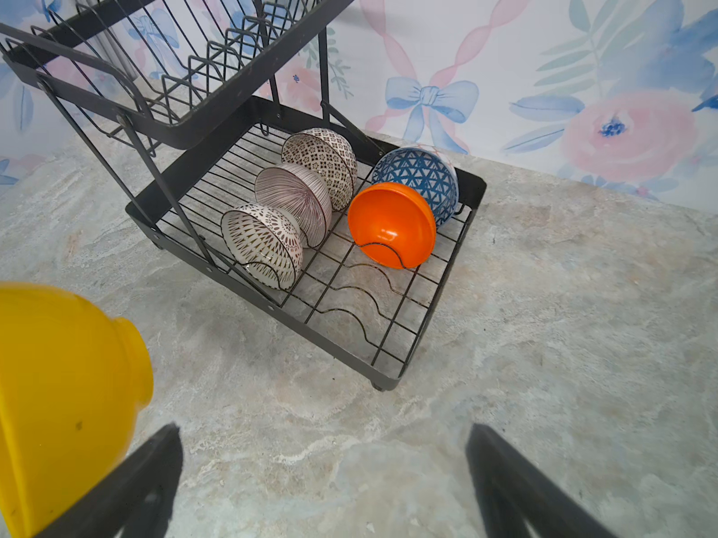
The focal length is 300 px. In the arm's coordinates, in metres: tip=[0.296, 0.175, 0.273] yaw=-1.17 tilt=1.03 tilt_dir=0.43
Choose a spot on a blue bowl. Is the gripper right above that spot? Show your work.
Blue bowl: at (412, 167)
Spot straight below the gripper: (332, 462)
Offset right in the picture ~ 0.104 m
Offset up in the picture ~ 0.286 m
Picture right, in the arm's axes = (cos(yaw), sin(yaw)) = (cos(-1.17), sin(-1.17)) = (0.390, -0.921)
Picture up, in the arm's axes = (-sin(yaw), cos(yaw)) = (0.921, 0.390)
Move = offset right * picture right + offset up * picture up = 0.104 * (0.390, -0.921) + 0.286 * (0.921, 0.390) = (0.304, 0.016) m
Goal = tip + move = (0.296, 0.175) + (0.304, 0.016) = (0.600, 0.191) m
Length of the move = sqrt(0.304**2 + 0.016**2) = 0.304 m
Lined up (within 0.02 m)? 0.304 >= 0.02, so no
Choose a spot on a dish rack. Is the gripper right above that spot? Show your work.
Dish rack: at (358, 307)
Spot straight below the gripper: (332, 462)
Offset right in the picture ~ 0.036 m
Offset up in the picture ~ 0.162 m
Picture right, in the arm's axes = (cos(yaw), sin(yaw)) = (cos(-1.17), sin(-1.17)) = (0.390, -0.921)
Picture up, in the arm's axes = (-sin(yaw), cos(yaw)) = (0.921, 0.390)
Move = offset right * picture right + offset up * picture up = 0.036 * (0.390, -0.921) + 0.162 * (0.921, 0.390) = (0.163, 0.030) m
Goal = tip + move = (0.296, 0.175) + (0.163, 0.030) = (0.459, 0.205) m
Length of the move = sqrt(0.163**2 + 0.030**2) = 0.166 m
Lined up (within 0.02 m)? 0.166 >= 0.02, so no
